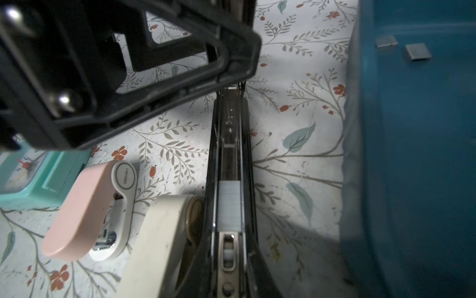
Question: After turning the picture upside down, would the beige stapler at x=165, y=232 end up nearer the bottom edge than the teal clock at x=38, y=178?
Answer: no

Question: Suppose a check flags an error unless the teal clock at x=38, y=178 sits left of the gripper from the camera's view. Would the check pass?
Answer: yes

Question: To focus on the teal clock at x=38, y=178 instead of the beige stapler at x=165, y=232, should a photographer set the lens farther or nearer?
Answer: farther

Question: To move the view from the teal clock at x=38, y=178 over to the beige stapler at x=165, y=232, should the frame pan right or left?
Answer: right

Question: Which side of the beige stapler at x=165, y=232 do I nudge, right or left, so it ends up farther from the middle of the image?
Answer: right

